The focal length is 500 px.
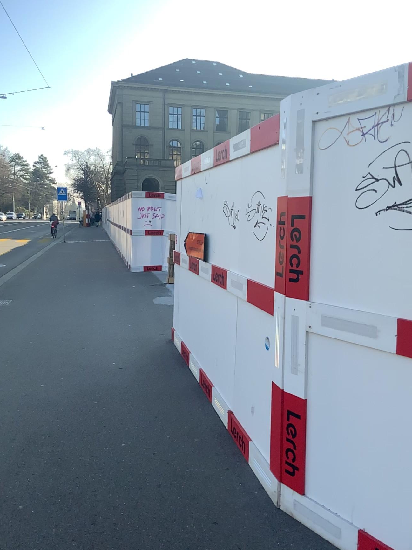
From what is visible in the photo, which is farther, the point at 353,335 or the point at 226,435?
the point at 226,435

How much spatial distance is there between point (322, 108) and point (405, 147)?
0.46m

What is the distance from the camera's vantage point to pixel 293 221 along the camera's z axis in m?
2.51

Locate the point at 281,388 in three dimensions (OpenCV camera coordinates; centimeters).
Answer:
(39, 59, 263)

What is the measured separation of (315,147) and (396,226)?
580 millimetres

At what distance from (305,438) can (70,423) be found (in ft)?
6.22

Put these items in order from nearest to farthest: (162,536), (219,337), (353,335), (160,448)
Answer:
(353,335) < (162,536) < (160,448) < (219,337)

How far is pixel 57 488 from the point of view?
9.39 feet

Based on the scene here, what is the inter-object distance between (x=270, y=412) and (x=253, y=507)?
510 mm

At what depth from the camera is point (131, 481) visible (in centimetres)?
295

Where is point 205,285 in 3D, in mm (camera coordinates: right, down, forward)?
(-2, 92, 4393)

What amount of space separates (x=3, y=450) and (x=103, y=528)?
1.12 metres

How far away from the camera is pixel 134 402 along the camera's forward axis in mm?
4142

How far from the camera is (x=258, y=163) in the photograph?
3.10 meters

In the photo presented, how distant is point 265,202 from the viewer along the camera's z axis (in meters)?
2.99

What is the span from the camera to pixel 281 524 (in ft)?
8.38

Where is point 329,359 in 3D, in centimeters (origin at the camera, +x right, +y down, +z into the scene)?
(58, 40, 238)

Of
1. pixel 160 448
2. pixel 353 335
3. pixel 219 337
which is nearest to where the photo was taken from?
pixel 353 335

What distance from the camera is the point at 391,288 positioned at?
6.84ft

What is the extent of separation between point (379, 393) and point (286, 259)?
0.79m

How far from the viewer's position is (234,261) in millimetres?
3557
